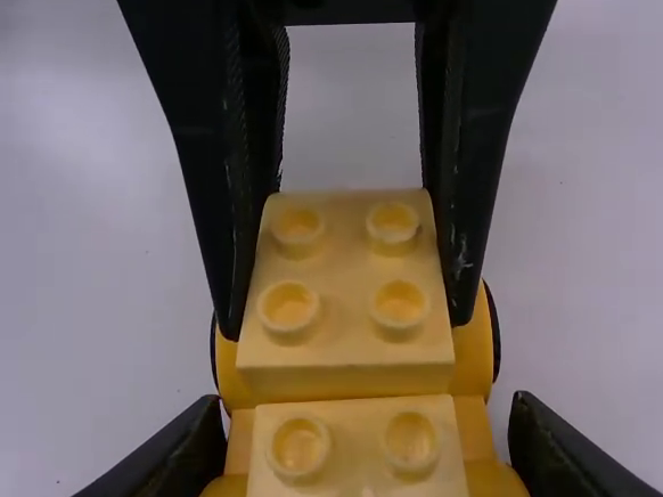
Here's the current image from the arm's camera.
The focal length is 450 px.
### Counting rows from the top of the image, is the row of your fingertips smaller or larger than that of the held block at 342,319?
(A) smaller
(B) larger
B

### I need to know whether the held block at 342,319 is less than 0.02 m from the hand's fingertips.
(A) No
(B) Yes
A

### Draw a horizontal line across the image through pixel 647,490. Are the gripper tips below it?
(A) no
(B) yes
A

